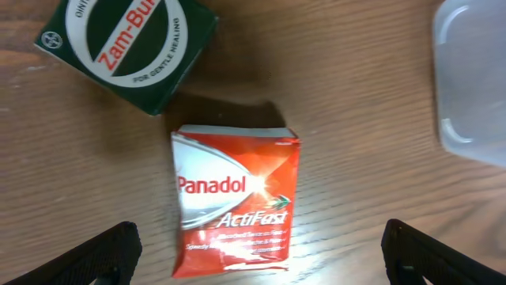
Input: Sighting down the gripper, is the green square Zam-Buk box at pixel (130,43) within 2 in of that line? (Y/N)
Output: N
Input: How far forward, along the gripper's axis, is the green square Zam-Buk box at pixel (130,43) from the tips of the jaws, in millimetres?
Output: 67
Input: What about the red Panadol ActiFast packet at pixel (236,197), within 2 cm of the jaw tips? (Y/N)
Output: N
